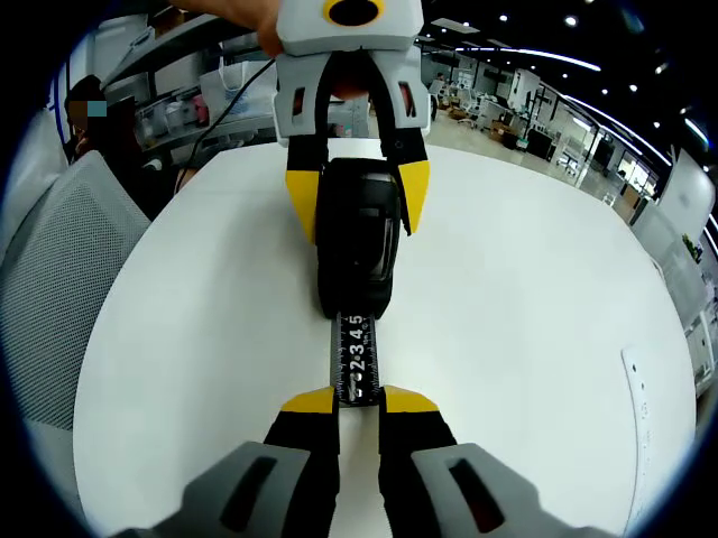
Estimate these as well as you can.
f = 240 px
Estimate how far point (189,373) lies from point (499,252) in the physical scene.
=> 11.4 inches
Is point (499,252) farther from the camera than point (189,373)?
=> Yes
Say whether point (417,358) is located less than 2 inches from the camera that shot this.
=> No
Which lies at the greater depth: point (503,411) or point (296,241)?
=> Point (296,241)
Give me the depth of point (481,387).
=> 5.1 inches
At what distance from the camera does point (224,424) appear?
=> 4.1 inches
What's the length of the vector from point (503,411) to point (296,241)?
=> 8.3 inches
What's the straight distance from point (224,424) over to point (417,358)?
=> 5.1 inches
